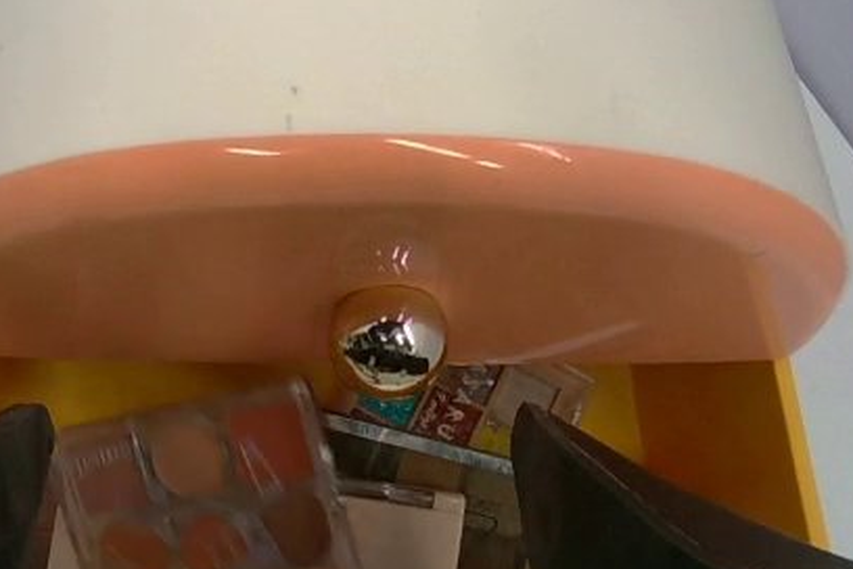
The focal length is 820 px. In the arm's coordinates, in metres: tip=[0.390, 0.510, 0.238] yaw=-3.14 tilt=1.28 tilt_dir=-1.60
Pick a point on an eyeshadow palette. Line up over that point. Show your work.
Eyeshadow palette: pixel (208, 534)
Spot straight below the gripper: (266, 493)
Offset right in the picture: about -0.014 m
Offset up in the picture: about -0.010 m
Picture right, in the arm's axes = (cos(yaw), sin(yaw)) = (cos(-3.14), sin(-3.14)) = (-1.000, -0.002)
Picture up, in the arm's axes = (-sin(yaw), cos(yaw)) = (0.002, -1.000)
Move = offset right * picture right + offset up * picture up = -0.014 * (-1.000, -0.002) + (-0.010) * (0.002, -1.000) = (0.014, 0.010) m
Target = tip + move = (0.390, 0.510) + (0.014, 0.010) = (0.404, 0.520) m
Distance to move = sqrt(0.014^2 + 0.010^2) = 0.017 m
Already lined up (within 0.02 m)? 0.017 < 0.02, so yes
